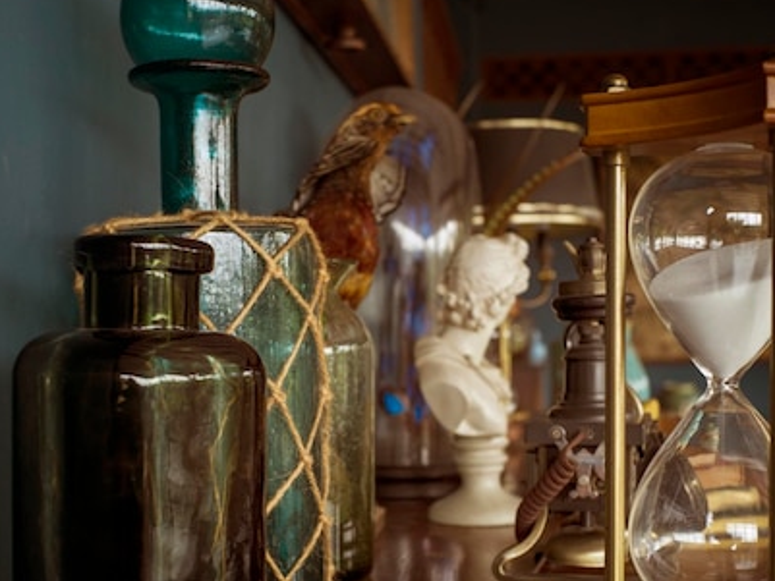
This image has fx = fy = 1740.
Are the camera and the point at column 344, row 199 separated by more than 0.4 m? Return a boolean. -> true
Is the hourglass wooden top cap located at column 714, row 109 further away from the camera than the white cherub bust located at column 474, row 377? Return a boolean. -> false
Which sits closer to the camera, the dark brown glass bottle located at column 138, row 512 or the twine net around bottle located at column 296, row 388, in this frame? -> the dark brown glass bottle
How much more distant from the viewpoint is the hourglass located at column 721, row 450 than the point at column 145, row 338? -> approx. 0.098 m
Find the distance between the point at column 203, row 89 and the camera. -> approx. 0.789 m
Roughly how far is the dark brown glass bottle located at column 138, row 512 from the twine net around bottle located at column 296, row 388 in the actual scene? -> approx. 0.165 m
Depth reading at the point at column 702, row 209? -> approx. 0.715 m
